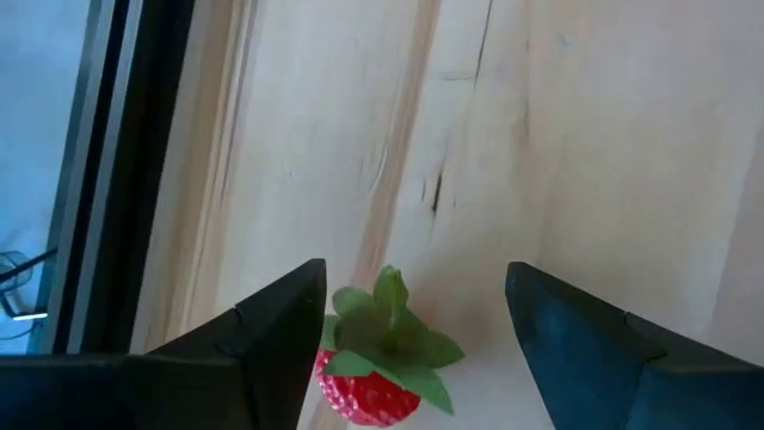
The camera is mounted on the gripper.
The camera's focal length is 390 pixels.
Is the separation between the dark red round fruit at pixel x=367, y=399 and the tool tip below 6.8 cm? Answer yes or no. Yes.
